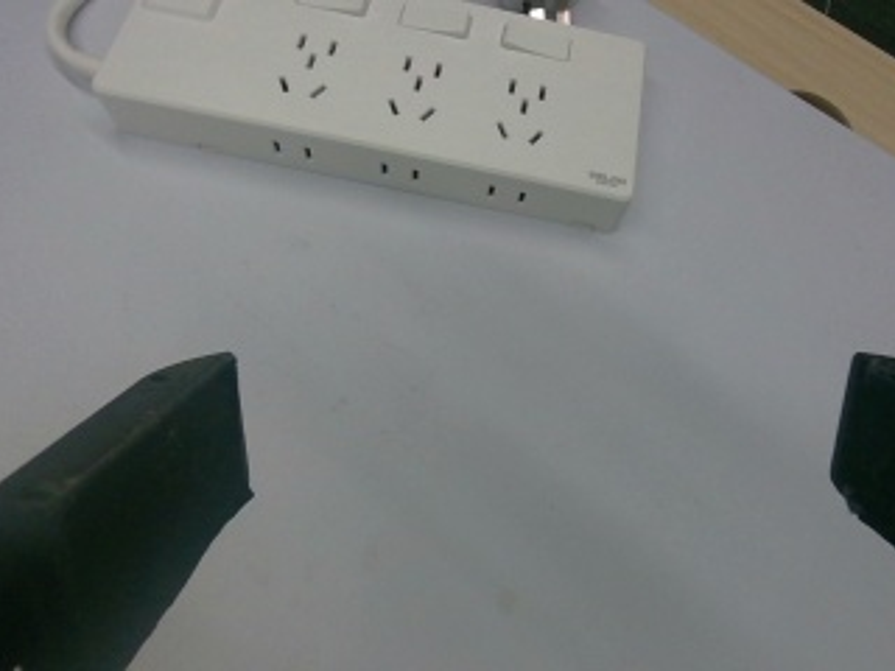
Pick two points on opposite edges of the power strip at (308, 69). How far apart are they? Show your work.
True size ≈ 21.1 cm
Endpoints: (120, 31), (635, 137)
Size in pixels = √((635 - 120)² + (137 - 31)²) = 526 px
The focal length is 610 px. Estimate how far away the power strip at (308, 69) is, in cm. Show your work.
Depth = focal length · true size / size in pixels = 610 · 21.1 / 526 = 24.5 cm
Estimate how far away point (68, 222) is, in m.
0.235
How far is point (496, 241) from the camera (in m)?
0.251
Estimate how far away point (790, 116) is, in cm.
29.3
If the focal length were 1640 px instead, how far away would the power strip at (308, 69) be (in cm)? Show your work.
Depth = focal length · true size / size in pixels = 1640 · 21.1 / 526 = 65.8 cm
